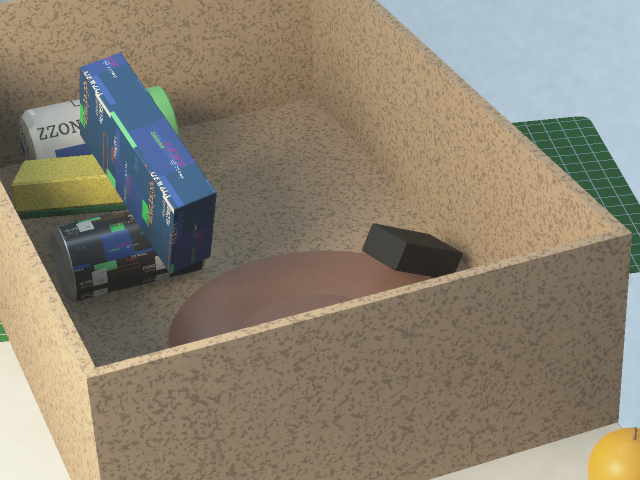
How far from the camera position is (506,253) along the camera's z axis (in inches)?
54.84

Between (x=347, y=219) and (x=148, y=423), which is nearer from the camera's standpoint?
(x=148, y=423)

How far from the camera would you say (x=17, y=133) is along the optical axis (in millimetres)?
1644

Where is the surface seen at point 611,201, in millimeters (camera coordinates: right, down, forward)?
(268, -35, 1563)

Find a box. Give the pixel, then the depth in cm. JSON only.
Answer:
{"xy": [411, 251], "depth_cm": 140.7}

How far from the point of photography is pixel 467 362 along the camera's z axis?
120.2 centimetres

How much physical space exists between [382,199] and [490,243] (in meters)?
0.18

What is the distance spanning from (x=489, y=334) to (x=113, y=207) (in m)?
0.41

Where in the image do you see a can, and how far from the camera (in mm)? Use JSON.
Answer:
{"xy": [106, 256], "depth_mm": 1421}

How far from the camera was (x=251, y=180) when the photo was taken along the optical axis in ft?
5.30

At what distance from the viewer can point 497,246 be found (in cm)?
140.7

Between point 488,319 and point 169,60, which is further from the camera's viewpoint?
point 169,60

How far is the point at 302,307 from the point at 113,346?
0.16 metres

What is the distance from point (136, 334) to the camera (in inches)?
55.47

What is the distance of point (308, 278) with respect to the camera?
145.3 cm

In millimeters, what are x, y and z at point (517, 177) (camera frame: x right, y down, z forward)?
(156, -49, 1338)

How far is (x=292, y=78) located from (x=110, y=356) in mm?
458

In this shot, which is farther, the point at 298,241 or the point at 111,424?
the point at 298,241

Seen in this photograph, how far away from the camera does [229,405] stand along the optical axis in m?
1.14
